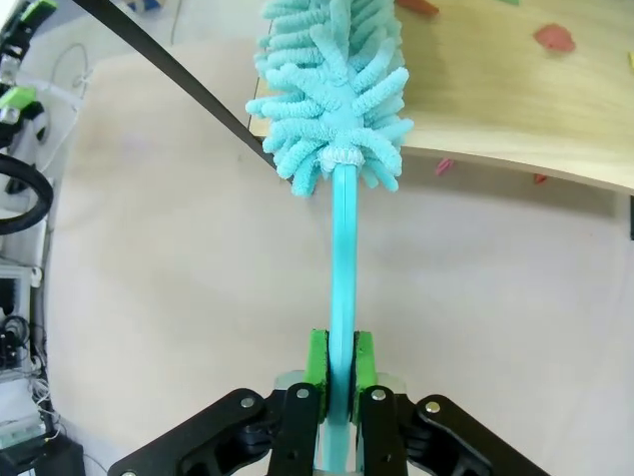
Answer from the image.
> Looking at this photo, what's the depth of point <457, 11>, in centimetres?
That's 19.5 centimetres.
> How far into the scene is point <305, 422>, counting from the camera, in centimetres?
Approximately 8.7 centimetres.
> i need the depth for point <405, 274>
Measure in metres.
0.350 metres from the camera.
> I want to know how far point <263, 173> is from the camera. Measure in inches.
Depth: 15.9 inches.
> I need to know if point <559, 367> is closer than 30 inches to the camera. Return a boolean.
True
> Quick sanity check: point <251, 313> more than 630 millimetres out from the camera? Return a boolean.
False
